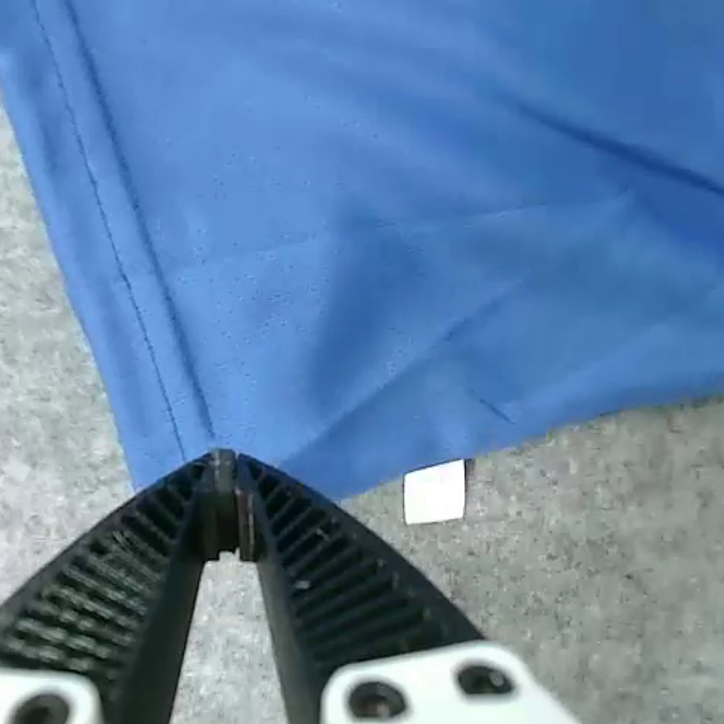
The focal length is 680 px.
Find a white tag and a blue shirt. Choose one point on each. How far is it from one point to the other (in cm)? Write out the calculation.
White tag: pixel (435, 492), depth ≈ 16.4 cm
Blue shirt: pixel (400, 225), depth ≈ 15.2 cm
Offset across the image ≈ 6.2 cm
Depth offset = 16.4 - 15.2 = 1.2 cm
Straight-line distance = √(offset across the image² + depth offset²) = √(6.2² + 1.2²) = 6.3 cm
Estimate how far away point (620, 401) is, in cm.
15.8
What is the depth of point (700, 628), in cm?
16.8
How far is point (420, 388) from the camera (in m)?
0.159
